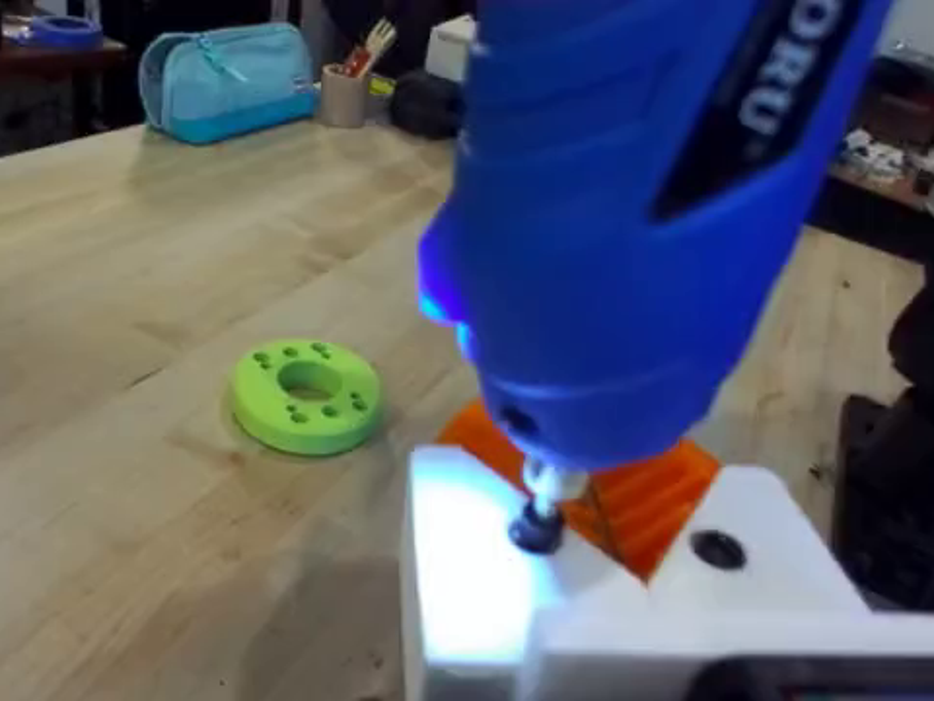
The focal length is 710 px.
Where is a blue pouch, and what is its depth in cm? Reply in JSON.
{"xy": [224, 78], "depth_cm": 72.5}
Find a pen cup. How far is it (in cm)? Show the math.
Location: (347, 90)
Endpoints: (340, 127), (345, 75)
Apparent size = sqrt((345 - 340)**2 + (127 - 75)**2) = 52 px
Real size ~ 5.9 cm
Depth = focal length * real size / apparent size = 710 * 5.9 / 52 = 80.6 cm
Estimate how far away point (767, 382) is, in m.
0.539
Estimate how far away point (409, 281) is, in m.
0.576
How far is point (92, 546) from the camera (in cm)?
32.6
